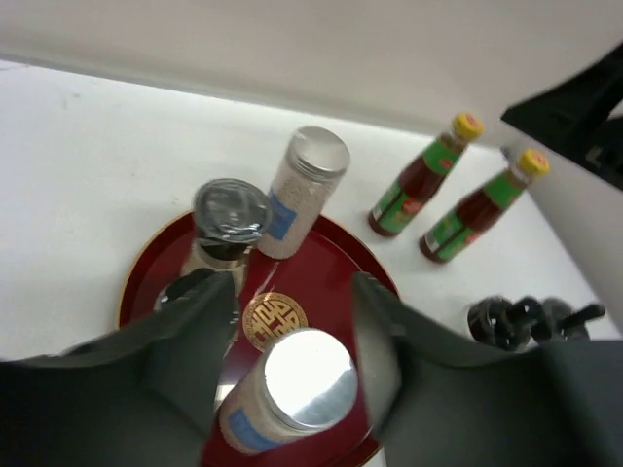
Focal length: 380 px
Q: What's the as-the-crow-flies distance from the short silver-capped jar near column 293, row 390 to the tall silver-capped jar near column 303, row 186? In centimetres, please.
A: 19.0 cm
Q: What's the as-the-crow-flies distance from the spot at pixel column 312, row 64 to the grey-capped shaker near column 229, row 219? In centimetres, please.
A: 41.2 cm
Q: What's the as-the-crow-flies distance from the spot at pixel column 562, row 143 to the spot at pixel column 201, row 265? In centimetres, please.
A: 29.0 cm
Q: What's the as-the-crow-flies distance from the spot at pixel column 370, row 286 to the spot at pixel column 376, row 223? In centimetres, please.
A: 40.8 cm
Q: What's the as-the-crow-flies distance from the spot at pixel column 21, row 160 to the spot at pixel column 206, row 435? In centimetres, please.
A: 43.0 cm
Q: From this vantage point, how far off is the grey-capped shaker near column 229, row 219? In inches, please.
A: 11.2 in
